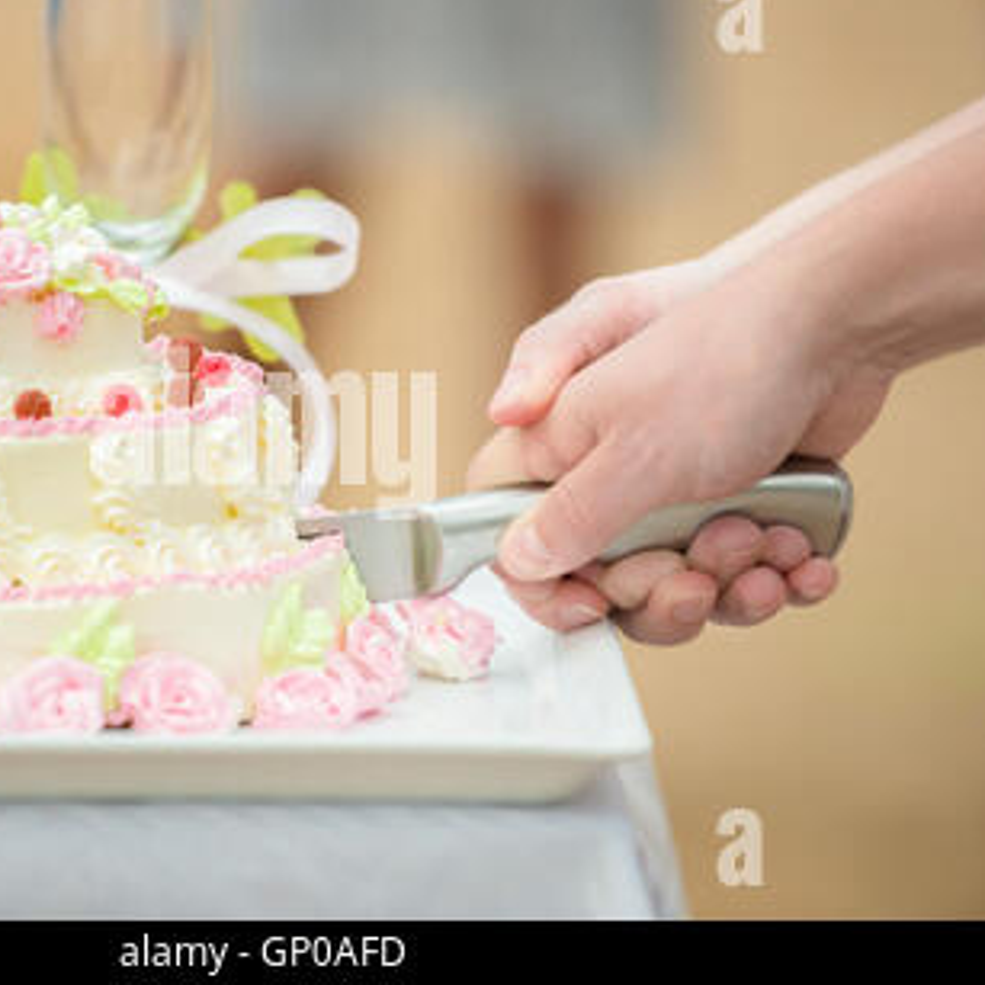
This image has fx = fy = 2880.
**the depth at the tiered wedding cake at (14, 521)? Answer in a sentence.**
By my estimate, the tiered wedding cake at (14, 521) is 31.2in from the camera.

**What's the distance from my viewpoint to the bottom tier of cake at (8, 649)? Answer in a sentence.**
Along the camera's viewing axis, the bottom tier of cake at (8, 649) is 30.4in out.

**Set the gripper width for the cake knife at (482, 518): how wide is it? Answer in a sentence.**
Measured across, the cake knife at (482, 518) comes to 1.1in.

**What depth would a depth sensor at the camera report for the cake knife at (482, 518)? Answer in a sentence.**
The range from the camera to the cake knife at (482, 518) is 33.1in.

